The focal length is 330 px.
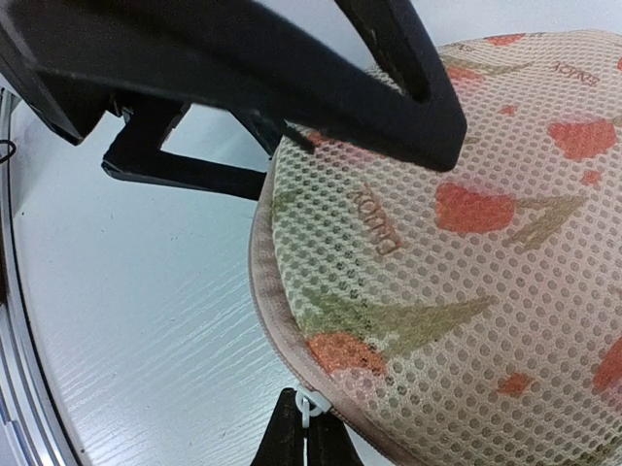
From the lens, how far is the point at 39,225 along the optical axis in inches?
8.75

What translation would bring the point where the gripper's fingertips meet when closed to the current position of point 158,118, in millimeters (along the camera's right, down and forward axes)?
(-53, -92, 13)

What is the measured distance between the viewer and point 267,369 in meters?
0.149

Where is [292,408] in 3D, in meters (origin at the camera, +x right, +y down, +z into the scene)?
(-0.003, 0.046, 0.080)

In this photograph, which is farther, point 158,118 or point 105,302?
point 105,302

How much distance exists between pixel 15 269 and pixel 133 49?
0.307m

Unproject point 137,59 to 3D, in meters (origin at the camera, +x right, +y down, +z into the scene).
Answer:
(-0.021, -0.022, 0.035)

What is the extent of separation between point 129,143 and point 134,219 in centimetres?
10.1

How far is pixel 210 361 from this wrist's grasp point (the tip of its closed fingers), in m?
0.081

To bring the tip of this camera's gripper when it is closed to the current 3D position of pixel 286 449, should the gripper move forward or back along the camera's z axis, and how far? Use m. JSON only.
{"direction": "back", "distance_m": 0.032}

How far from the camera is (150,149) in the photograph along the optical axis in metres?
0.106

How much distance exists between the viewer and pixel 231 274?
0.540 ft

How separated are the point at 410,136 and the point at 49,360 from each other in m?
0.276

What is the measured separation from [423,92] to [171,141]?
0.580ft

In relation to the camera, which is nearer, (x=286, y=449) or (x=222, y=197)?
(x=286, y=449)

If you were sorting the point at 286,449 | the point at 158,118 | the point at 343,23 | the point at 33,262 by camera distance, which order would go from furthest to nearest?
the point at 33,262, the point at 343,23, the point at 158,118, the point at 286,449

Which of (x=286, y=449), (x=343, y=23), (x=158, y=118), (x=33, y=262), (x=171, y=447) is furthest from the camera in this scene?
(x=33, y=262)

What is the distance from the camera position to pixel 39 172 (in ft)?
0.789

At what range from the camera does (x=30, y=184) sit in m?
0.241

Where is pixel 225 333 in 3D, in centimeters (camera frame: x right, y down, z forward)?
(-3.9, 4.9, 15.8)

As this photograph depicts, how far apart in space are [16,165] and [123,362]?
0.268 m

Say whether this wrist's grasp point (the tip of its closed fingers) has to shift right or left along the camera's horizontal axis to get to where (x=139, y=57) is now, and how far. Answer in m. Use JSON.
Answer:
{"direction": "left", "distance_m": 0.021}

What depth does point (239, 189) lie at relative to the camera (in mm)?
118

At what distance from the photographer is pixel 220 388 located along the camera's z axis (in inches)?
6.01

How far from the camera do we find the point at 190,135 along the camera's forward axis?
193mm

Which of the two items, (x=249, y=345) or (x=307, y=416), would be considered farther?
(x=249, y=345)

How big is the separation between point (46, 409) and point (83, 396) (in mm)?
47
